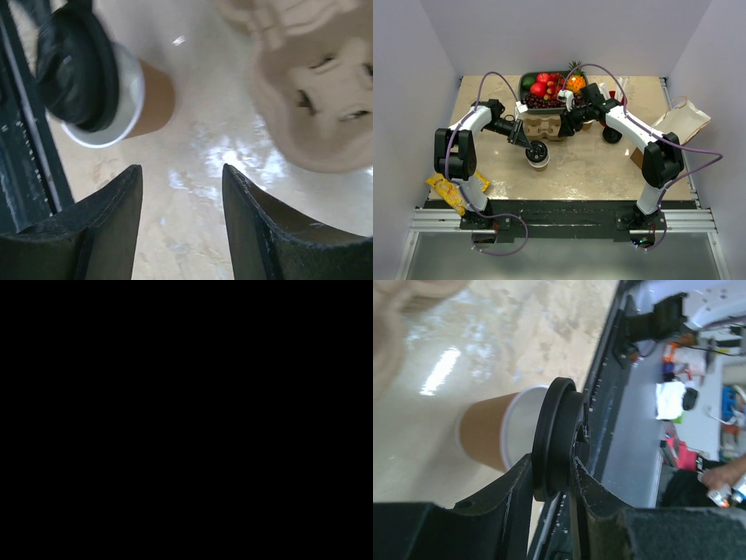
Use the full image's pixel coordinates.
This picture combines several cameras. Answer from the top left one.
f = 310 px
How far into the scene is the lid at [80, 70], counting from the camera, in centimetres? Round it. 18 centimetres
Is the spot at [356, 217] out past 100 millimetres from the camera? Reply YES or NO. YES
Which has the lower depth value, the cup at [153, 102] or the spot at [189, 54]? the cup at [153, 102]
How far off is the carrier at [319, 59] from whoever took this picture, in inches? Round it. 9 inches
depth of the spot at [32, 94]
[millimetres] 406 millimetres
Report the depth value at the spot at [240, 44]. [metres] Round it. 0.29 metres
